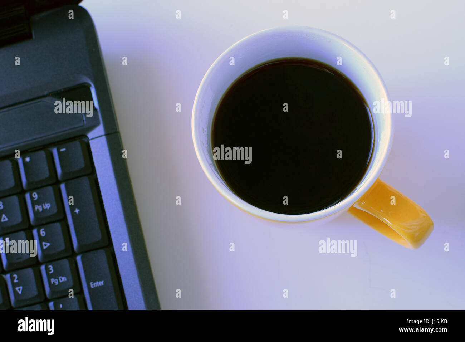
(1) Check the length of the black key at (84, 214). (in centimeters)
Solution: About 3.6 cm.
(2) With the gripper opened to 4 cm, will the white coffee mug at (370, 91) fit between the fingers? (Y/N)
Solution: N.
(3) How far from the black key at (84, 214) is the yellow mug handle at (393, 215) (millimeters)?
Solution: Somewhere around 151 mm.
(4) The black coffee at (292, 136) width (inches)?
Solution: Approximately 3.0 in.
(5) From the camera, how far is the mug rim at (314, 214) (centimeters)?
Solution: It's 25.8 cm away.
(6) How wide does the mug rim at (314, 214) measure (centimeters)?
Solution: About 8.6 cm, judging by the image.
